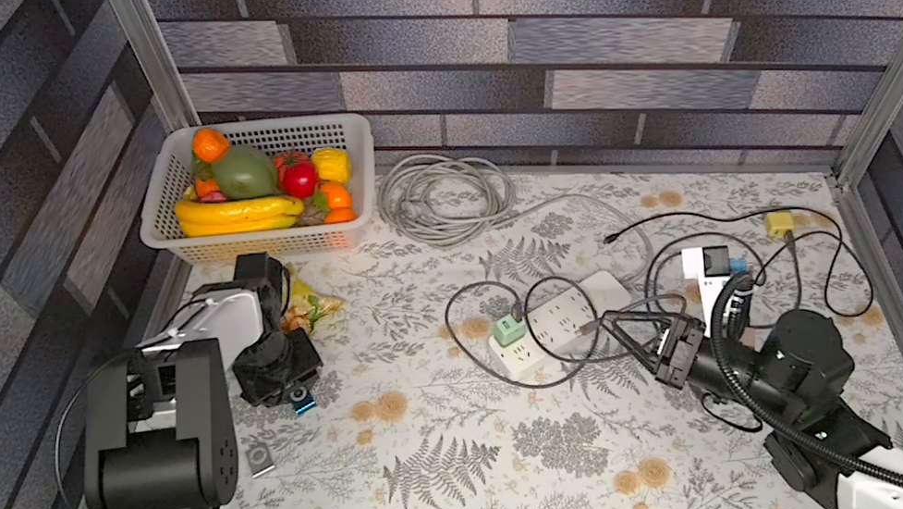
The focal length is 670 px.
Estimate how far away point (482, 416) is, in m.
0.934
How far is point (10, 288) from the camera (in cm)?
77.0
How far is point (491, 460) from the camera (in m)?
0.898
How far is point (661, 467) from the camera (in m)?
0.892
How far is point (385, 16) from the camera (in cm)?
104.0
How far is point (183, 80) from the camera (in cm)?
112.2
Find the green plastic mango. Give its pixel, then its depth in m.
(243, 172), 1.101 m
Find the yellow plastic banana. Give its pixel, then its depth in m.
(203, 217), 1.074 m
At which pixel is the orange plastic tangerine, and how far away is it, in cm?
(212, 144), 110.7 cm
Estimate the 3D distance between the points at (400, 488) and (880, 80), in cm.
100.1
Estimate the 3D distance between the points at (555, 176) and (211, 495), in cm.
87.0
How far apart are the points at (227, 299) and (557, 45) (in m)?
0.666
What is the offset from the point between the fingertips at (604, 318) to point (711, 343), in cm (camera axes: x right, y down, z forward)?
9.8, 1.8, -5.3
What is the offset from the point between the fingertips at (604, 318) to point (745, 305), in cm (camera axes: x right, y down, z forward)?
14.2, -1.7, -2.6
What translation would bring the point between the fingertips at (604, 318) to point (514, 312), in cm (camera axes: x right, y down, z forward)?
-9.0, 1.9, 21.8
